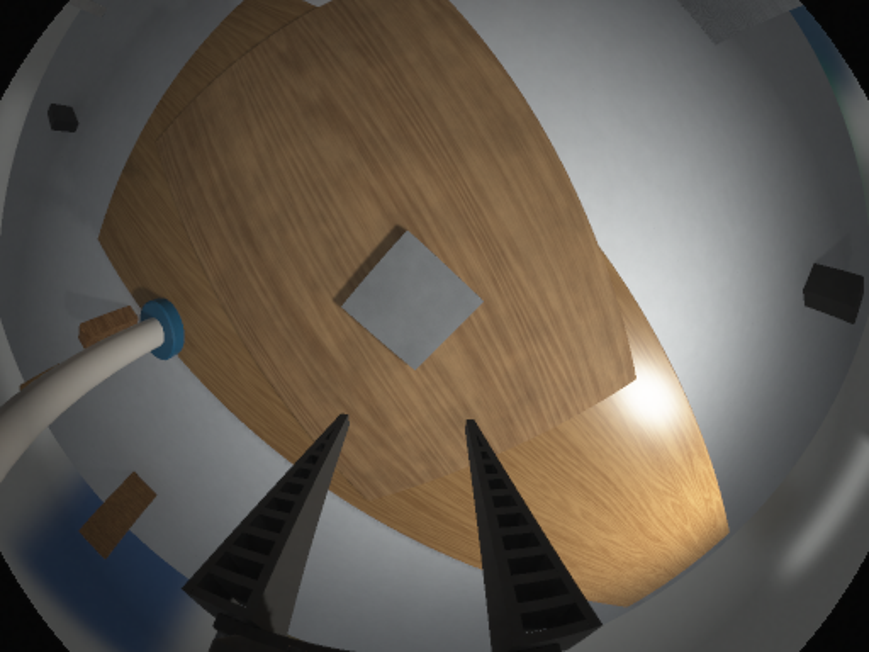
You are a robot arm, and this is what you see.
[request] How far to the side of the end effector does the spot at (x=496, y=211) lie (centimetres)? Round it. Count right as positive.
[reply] +8
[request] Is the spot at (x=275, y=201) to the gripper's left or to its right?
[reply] left
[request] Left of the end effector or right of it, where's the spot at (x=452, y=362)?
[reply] right
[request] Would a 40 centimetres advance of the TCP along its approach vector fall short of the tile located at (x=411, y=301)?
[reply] nope
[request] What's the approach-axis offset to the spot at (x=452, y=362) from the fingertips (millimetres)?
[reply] 174
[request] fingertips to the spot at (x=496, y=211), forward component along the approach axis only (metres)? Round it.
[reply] 0.17
